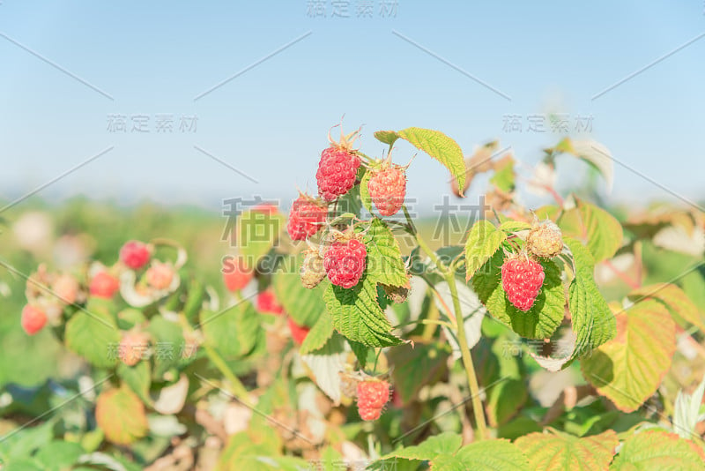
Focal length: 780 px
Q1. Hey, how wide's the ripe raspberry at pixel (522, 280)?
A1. Approximately 15 mm.

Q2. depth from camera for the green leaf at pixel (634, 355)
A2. Approximately 358 mm.

